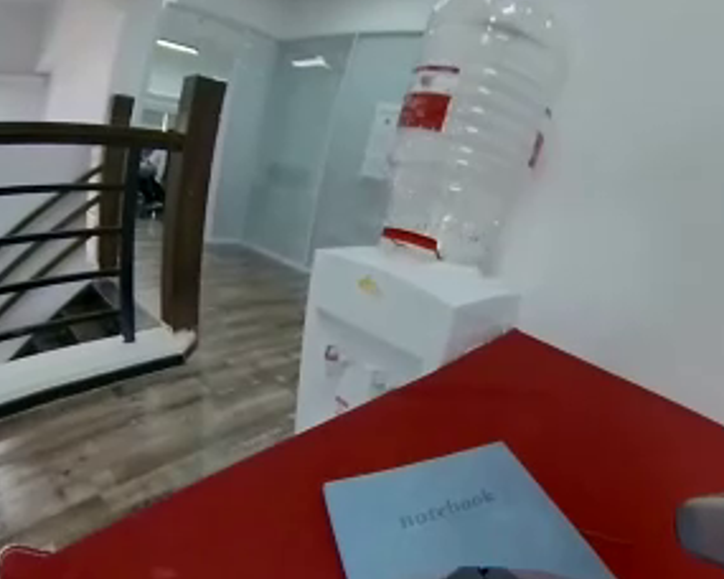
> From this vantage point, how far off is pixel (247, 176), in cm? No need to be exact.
Somewhere near 478cm.
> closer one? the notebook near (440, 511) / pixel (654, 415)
Looks like the notebook near (440, 511).
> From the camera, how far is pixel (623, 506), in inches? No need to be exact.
It's 10in away.
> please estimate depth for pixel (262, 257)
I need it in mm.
That's 4412mm.
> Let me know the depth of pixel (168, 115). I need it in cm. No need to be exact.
Approximately 421cm.
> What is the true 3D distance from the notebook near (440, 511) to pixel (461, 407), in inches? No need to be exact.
Straight line: 7in.
